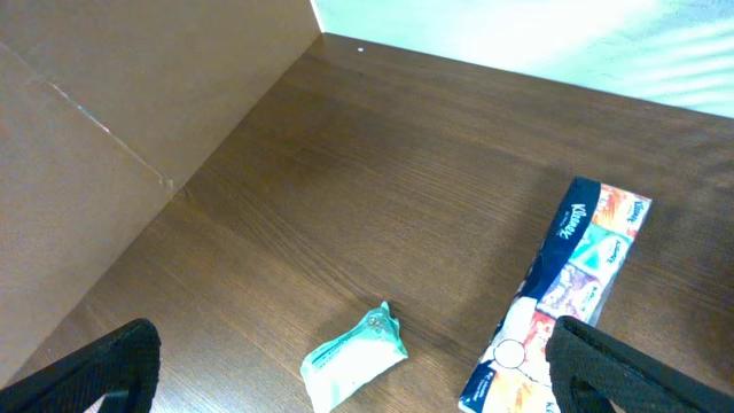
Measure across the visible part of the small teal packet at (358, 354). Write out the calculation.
Real size ~ 11.4 cm
Edges: (306, 391), (399, 326)
Apparent size = sqrt((399 - 306)**2 + (391 - 326)**2) = 113 px
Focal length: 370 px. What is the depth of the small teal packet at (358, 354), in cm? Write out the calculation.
Distance = focal length * real size / apparent size = 370 * 11.4 / 113 = 37.3 cm
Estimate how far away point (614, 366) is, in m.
0.07
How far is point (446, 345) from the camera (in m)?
0.40
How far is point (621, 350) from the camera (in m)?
0.07
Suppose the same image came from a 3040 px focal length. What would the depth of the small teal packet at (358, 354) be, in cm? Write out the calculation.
Distance = focal length * real size / apparent size = 3040 * 11.4 / 113 = 306.7 cm
